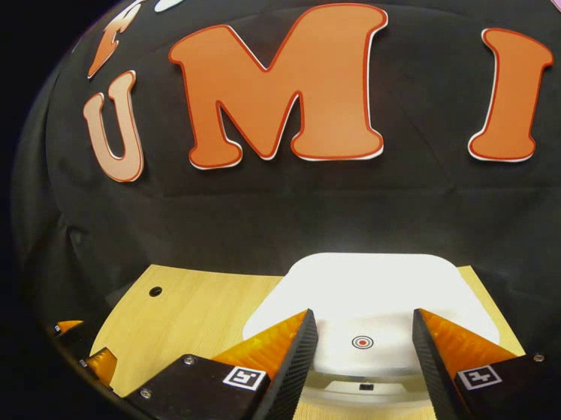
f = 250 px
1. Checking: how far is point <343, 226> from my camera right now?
Around 45.8 centimetres.
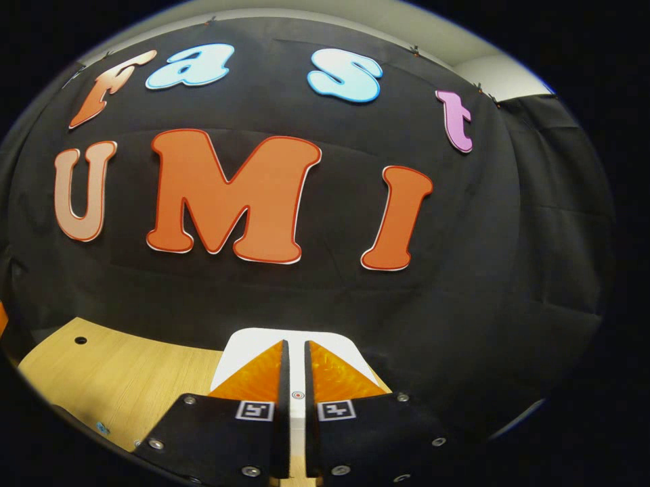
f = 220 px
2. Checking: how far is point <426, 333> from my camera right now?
Around 59.8 centimetres.
